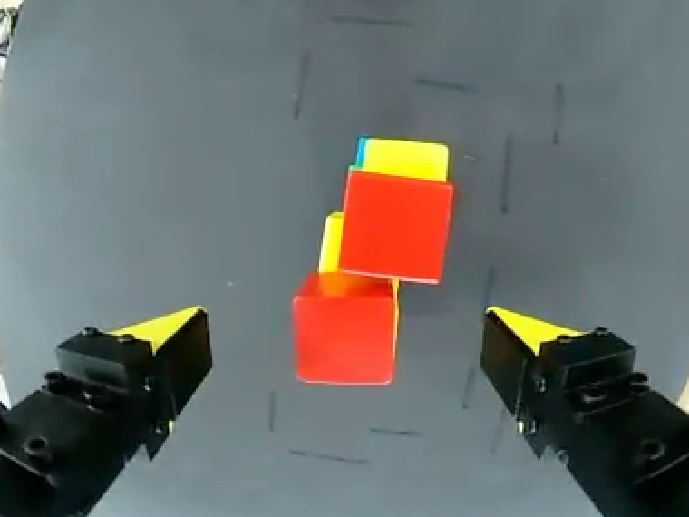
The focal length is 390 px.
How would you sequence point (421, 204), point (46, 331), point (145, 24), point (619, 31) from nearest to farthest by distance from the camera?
point (421, 204)
point (619, 31)
point (145, 24)
point (46, 331)

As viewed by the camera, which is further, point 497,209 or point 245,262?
point 245,262

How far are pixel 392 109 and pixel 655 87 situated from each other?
0.650 ft

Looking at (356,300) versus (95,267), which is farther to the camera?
(95,267)

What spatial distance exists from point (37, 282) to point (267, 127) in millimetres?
266

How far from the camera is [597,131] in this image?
0.653ft

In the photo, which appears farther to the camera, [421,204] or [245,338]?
[245,338]

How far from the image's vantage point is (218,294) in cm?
24.5

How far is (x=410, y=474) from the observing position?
0.853 ft

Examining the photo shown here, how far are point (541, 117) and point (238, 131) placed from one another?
191 mm

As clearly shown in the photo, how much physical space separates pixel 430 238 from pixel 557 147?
0.516 feet

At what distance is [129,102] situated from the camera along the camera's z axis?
8.99 inches

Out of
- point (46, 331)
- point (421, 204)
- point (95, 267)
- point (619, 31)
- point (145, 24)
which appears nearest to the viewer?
point (421, 204)

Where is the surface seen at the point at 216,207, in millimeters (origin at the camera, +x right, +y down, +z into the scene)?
(-82, -30, 234)

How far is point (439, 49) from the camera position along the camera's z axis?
0.660 ft

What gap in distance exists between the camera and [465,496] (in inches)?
10.29

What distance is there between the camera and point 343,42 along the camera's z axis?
0.206 meters

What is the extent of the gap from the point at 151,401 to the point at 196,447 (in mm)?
249

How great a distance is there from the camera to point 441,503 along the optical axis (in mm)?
265

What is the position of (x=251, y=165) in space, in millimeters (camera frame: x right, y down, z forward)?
(-58, -56, 227)

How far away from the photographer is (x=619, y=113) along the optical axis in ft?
0.637

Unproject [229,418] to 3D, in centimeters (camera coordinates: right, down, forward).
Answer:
(-8.6, 12.5, 26.5)

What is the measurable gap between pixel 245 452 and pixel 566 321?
0.253 meters
